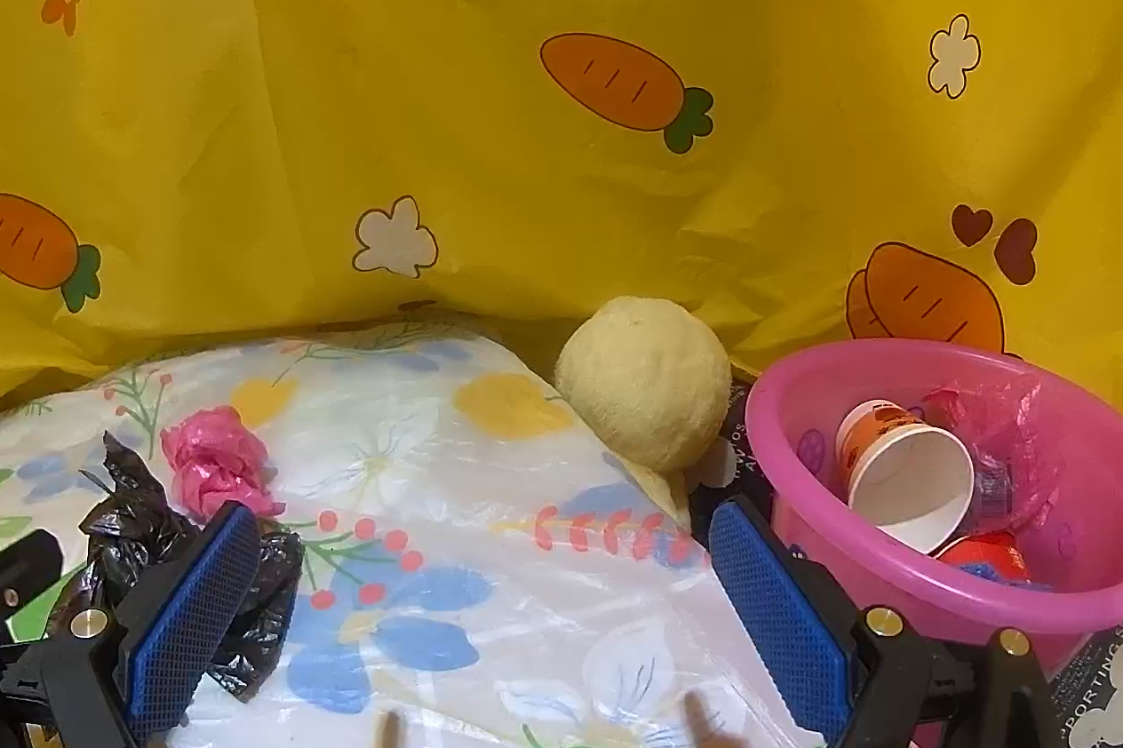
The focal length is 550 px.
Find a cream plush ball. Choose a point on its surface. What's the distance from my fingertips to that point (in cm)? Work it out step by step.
Where the fingertips would meet: at (486, 509), depth: about 12.9 cm
Cream plush ball: at (640, 387), depth: about 37.6 cm
Ahead = object depth - fingertip depth = 37.6 - 12.9 = 24.7 cm
Right of the fingertips: about 11.0 cm
Down from the fingertips: about -1.6 cm
Total distance = sqrt(ahead^2 + right^2 + down^2) = sqrt(24.7^2 + 11.0^2 + (-1.6)^2) = 27.1 cm
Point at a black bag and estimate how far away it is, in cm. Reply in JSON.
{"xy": [131, 524], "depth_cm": 18.4}
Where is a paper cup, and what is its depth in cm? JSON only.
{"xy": [903, 478], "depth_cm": 20.4}
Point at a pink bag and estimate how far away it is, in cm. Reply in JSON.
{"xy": [213, 461], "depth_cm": 26.3}
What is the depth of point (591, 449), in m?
0.32
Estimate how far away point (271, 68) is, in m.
0.29
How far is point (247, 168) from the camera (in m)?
0.33
